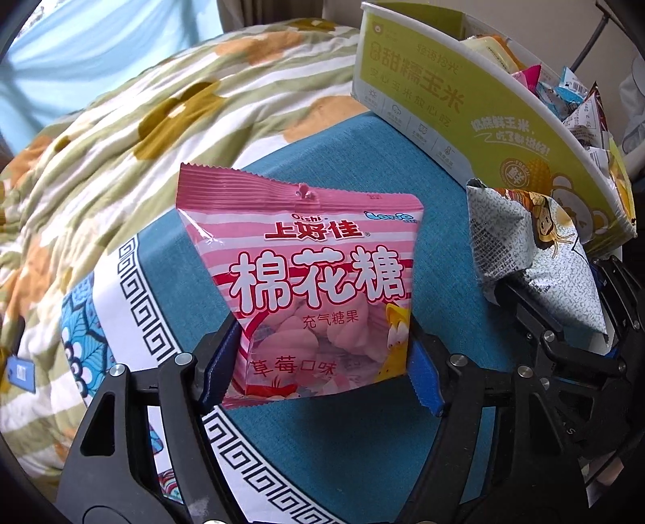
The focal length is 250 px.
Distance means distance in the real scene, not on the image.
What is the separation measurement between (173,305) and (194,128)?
0.417 metres

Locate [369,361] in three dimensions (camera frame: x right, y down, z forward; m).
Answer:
(0.019, 0.046, 0.092)

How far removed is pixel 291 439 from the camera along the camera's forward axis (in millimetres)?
115

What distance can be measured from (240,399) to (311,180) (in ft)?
0.512

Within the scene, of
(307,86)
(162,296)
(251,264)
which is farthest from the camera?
(307,86)

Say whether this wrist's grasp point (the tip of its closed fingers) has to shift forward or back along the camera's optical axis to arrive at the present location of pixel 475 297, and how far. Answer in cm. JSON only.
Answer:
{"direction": "forward", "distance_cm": 3.0}

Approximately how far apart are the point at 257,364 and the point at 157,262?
0.398 feet

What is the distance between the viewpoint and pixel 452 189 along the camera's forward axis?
0.652 ft

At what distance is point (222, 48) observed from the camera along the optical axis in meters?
0.533

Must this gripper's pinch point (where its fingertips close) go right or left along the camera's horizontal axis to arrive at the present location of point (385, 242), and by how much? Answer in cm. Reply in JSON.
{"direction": "right", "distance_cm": 2.5}

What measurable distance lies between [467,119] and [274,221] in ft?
0.555

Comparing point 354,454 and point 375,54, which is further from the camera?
point 375,54

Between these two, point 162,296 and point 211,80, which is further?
point 211,80

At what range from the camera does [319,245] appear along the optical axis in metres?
0.092

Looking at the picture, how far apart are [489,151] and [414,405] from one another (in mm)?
192

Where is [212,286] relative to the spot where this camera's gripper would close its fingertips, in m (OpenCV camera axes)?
(-0.071, -0.009, 0.019)

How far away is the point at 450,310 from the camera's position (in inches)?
6.15

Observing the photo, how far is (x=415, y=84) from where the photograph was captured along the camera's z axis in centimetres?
16.8

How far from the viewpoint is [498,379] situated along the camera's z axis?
0.211 ft

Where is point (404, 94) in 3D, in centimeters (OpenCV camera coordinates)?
(7.4, -13.9, 18.6)

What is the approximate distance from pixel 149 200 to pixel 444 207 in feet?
1.449

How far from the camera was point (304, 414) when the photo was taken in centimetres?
12.2

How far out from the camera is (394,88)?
0.190 metres

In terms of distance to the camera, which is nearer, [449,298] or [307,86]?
[449,298]

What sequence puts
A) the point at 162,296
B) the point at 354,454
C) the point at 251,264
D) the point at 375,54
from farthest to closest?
the point at 375,54
the point at 162,296
the point at 354,454
the point at 251,264

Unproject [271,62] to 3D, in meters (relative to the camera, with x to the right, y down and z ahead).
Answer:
(-0.141, -0.517, 0.544)

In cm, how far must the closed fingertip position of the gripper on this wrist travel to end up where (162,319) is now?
10.8
